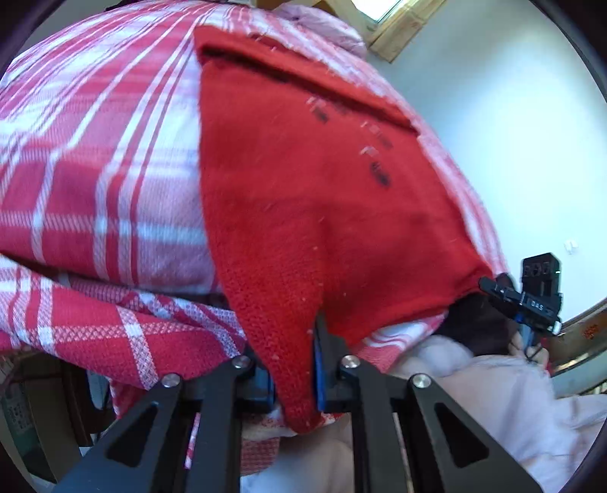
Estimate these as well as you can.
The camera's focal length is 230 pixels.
<question>From the camera, how far is point column 367, row 292?
Options: 0.151 meters | 0.095 meters | 0.241 meters</question>
<answer>0.151 meters</answer>
<question>Where along the depth axis is the red knitted sweater located at column 304, row 212, counting from the camera?
Options: 0.573 meters | 0.215 meters | 0.351 meters | 0.131 meters</question>
<answer>0.131 meters</answer>
<question>Tell me how far into the scene point column 135, row 134 sits, measured from the camera.
Options: 0.233 meters | 0.102 meters | 0.067 meters | 0.154 meters</question>
<answer>0.102 meters</answer>
<question>depth of point column 249, row 198
Options: 0.214 meters | 0.116 meters</question>
<answer>0.116 meters</answer>
<question>Can you estimate how far point column 382, row 354 is from point column 135, row 134?
Options: 0.120 meters | 0.230 meters</question>
<answer>0.230 meters</answer>
